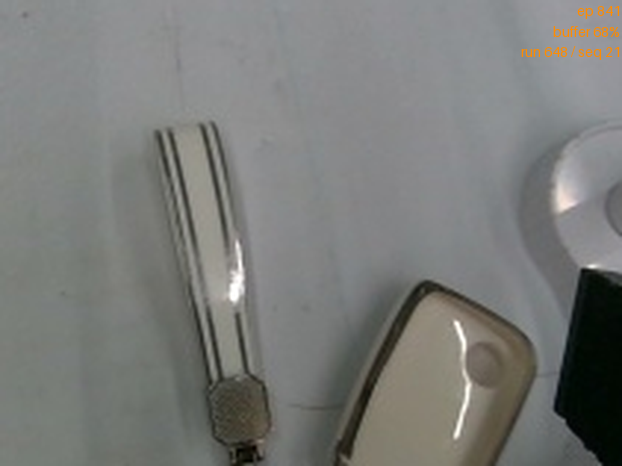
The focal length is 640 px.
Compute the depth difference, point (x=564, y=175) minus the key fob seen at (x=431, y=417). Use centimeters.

3.8 cm

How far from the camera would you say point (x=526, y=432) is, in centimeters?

18.8 cm

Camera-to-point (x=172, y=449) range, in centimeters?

16.4 cm

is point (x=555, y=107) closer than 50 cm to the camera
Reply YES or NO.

YES

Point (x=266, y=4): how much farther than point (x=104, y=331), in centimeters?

4.5 cm

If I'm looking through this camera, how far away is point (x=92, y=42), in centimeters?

19.5 cm

